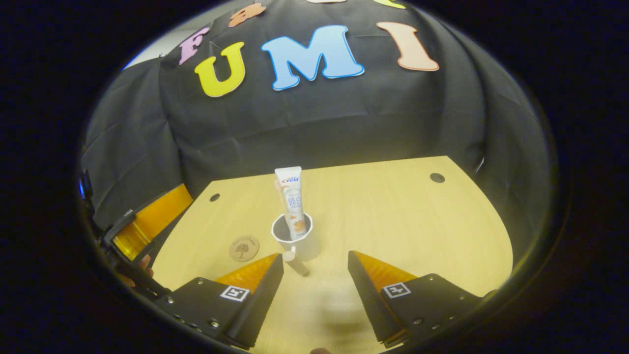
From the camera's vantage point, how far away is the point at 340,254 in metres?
0.294

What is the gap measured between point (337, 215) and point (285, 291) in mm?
247

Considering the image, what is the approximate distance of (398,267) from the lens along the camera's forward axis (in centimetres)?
23.2

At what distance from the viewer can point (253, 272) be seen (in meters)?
0.098

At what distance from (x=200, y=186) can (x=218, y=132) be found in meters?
0.443

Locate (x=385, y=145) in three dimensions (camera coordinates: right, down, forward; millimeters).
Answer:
(282, -165, 577)

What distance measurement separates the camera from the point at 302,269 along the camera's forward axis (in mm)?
232

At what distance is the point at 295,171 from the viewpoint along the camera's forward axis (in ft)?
0.920

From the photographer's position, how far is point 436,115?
0.434 m

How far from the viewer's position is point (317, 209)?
1.416 feet

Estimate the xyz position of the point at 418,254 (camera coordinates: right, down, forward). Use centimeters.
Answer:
(21.1, 16.8, 23.8)

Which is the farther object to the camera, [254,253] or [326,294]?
[254,253]

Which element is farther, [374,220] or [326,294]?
[374,220]

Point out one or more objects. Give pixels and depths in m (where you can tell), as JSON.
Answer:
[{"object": "desktop", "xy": [393, 216], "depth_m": 0.344}, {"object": "coaster", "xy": [244, 248], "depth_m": 0.343}, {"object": "cup", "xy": [295, 238]}, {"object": "toothbrush", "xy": [281, 198]}]

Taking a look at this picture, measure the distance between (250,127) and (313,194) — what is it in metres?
0.463

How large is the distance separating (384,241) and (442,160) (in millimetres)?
487

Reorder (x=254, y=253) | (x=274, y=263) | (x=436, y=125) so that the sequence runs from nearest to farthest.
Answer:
(x=274, y=263), (x=254, y=253), (x=436, y=125)

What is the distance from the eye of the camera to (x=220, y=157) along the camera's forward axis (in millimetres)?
770
